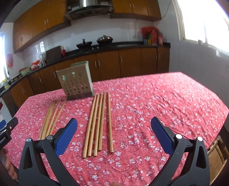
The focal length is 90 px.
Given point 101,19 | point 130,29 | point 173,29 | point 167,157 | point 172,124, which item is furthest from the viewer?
point 130,29

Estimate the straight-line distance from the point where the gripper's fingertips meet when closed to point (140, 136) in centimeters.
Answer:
11.4

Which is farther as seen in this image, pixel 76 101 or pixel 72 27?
pixel 72 27

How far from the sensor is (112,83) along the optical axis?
18.22 inches

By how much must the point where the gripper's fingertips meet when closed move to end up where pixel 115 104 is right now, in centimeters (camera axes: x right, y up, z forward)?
(0.2, -0.6, 18.1)

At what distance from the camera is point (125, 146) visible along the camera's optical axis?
174 millimetres

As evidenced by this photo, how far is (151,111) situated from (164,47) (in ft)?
5.92

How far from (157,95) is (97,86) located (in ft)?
0.95

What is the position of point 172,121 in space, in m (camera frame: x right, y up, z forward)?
(0.168, -0.084, 0.208)

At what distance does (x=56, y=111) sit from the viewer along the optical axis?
30.2 cm

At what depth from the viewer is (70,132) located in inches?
3.43

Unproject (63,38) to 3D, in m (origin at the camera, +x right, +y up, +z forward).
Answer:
(-1.129, 1.202, 1.440)

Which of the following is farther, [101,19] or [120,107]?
[101,19]

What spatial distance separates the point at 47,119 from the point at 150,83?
1.638ft

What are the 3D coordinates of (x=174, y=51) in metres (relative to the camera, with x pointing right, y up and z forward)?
(1.240, 0.862, 1.374)

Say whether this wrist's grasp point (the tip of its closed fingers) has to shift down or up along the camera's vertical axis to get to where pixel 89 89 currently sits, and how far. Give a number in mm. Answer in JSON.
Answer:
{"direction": "up", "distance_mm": 53}

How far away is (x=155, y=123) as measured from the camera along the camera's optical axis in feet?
0.30

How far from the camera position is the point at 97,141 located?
0.19m

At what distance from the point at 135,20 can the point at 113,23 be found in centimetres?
55.7

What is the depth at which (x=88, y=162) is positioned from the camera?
0.14m

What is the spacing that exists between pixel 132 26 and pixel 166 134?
2.26 m

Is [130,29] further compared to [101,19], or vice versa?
[130,29]

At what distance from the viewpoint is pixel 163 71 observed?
172.2 cm

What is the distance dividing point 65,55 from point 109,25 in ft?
3.79

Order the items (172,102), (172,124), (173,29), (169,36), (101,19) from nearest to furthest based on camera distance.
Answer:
(172,124), (172,102), (173,29), (169,36), (101,19)

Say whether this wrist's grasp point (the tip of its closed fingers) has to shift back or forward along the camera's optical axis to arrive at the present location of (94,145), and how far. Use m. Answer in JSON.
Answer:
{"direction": "forward", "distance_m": 0.049}

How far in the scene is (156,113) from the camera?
24.7cm
